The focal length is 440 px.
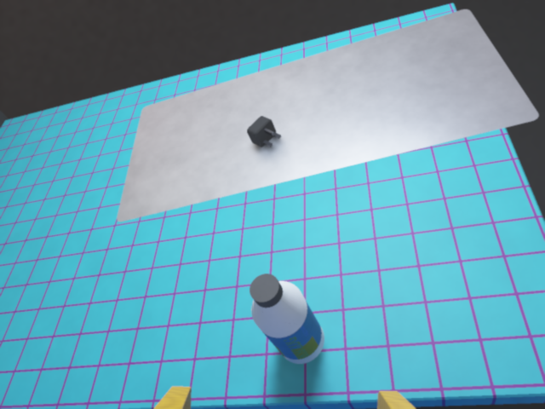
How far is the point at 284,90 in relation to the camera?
0.825m

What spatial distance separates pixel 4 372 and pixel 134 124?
0.509 metres

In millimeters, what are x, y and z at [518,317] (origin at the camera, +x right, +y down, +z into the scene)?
(260, 120, 462)

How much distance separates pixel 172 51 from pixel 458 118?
7.676 feet

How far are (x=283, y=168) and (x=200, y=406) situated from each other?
367 millimetres

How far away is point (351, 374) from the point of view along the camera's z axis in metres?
0.480

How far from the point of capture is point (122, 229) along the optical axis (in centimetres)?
73.4

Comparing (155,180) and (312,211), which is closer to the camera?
(312,211)

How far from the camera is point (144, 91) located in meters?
0.985

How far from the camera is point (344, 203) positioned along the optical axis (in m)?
0.623

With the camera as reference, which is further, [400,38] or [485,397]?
[400,38]

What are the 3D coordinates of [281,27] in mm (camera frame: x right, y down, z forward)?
(50, -986, 2432)

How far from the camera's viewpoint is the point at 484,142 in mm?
611

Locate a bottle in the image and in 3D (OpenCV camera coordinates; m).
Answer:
(286, 319), at (0.014, 0.112, 0.427)

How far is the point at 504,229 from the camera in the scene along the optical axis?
0.525m

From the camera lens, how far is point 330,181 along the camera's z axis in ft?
2.152

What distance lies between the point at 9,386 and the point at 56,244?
23.8 centimetres

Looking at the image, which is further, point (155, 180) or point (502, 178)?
point (155, 180)

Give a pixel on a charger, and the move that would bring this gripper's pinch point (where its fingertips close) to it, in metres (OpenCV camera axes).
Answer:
(262,132), offset (-0.020, -0.183, 0.595)
